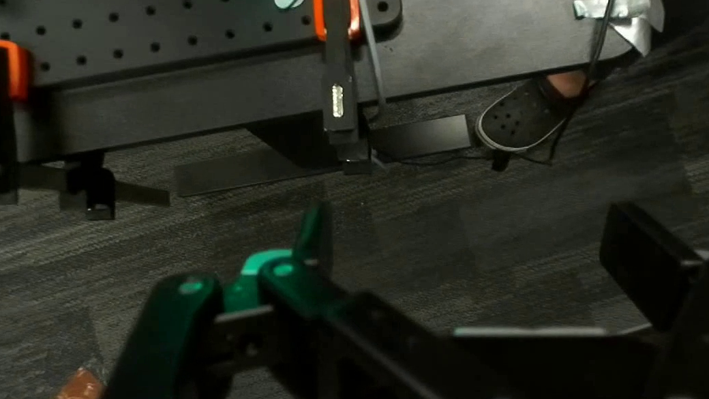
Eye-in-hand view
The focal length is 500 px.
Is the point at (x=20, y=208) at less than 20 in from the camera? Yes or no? No.
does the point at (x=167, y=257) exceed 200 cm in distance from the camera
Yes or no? No.
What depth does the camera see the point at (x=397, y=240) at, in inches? Maybe 43.6 in.
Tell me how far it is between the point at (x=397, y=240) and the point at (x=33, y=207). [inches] ~33.6 in
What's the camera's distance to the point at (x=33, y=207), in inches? The depth is 47.7 in.
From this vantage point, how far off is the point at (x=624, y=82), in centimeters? Around 105.5 cm.
